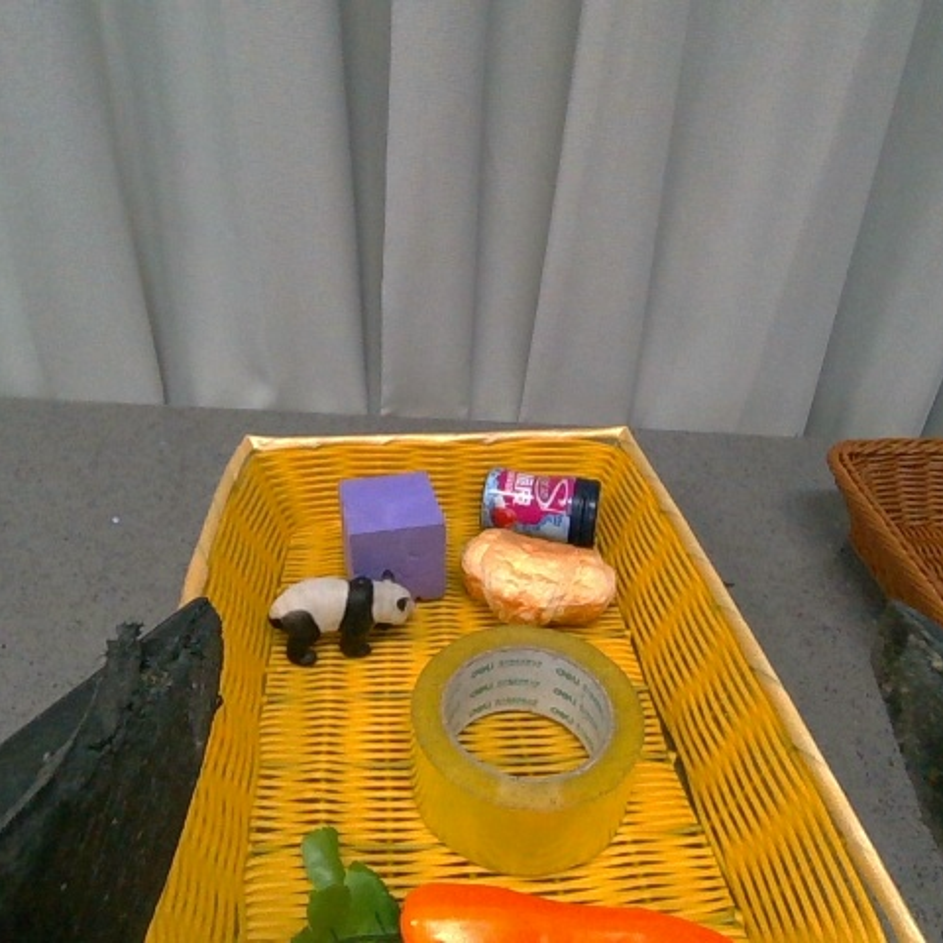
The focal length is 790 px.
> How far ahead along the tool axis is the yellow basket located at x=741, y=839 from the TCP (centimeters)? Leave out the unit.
14.7
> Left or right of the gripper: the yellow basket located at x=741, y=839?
right
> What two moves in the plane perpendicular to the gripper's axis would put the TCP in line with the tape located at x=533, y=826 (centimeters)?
1.8 to the right, then 22.3 down
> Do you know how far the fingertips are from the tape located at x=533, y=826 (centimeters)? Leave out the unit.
26.1
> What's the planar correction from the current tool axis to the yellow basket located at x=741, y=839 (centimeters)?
11.4 to the right, then 25.0 down
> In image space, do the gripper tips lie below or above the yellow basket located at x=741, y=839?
above
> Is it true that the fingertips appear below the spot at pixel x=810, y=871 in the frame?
no
